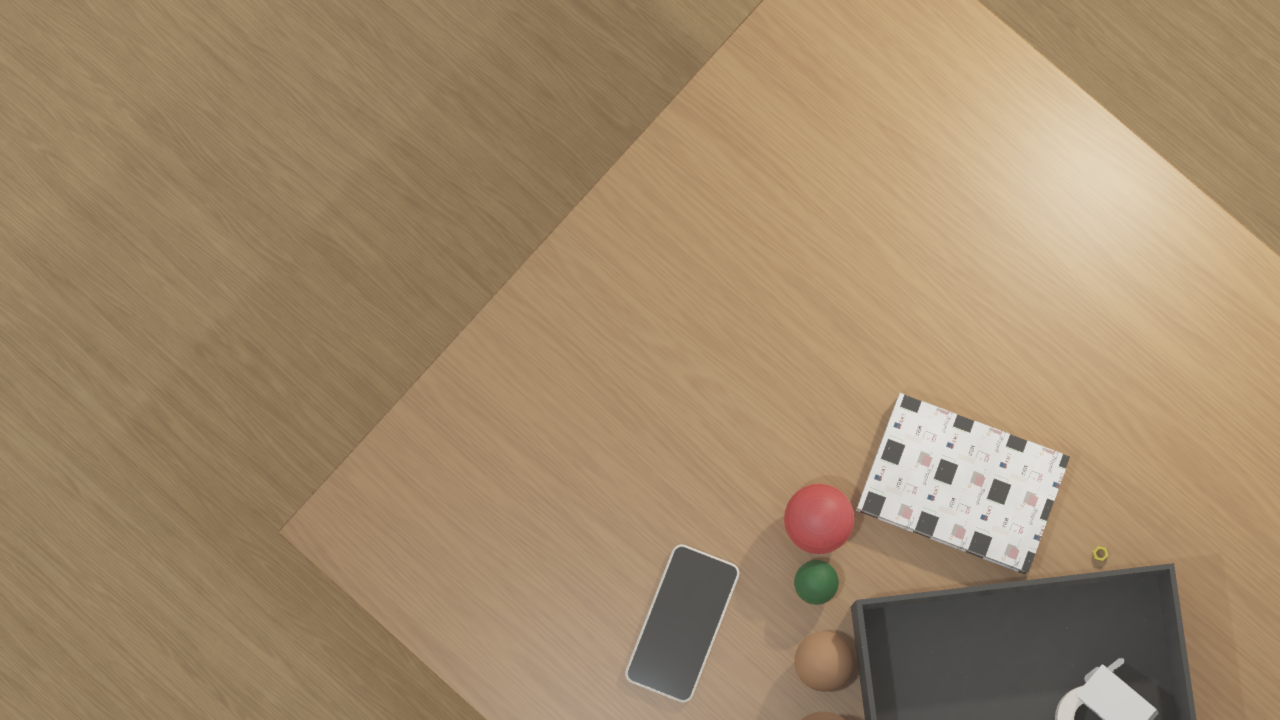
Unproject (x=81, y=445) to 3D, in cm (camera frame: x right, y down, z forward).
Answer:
(-66.0, 10.1, 363.9)

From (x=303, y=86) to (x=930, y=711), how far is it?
4.033 ft

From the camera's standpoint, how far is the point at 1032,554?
2.932m

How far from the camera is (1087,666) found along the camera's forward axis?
2937 mm

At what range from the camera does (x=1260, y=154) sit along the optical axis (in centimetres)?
369.7

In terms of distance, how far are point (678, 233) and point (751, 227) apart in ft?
0.235

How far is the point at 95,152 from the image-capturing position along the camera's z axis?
369.5 centimetres

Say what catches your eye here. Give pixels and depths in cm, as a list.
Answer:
- ball (819, 518): 289.4 cm

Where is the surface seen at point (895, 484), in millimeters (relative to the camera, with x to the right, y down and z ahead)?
(244, 119, 2943)

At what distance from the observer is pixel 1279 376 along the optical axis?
2.984 metres

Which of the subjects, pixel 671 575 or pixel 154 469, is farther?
pixel 154 469

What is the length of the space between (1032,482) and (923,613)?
163 millimetres

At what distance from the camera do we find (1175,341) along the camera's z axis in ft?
9.808

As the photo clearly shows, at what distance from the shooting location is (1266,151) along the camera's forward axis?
3.697m

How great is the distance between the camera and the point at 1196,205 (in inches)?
118.53

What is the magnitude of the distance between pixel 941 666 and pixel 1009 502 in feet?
0.556

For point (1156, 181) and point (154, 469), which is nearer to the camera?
point (1156, 181)
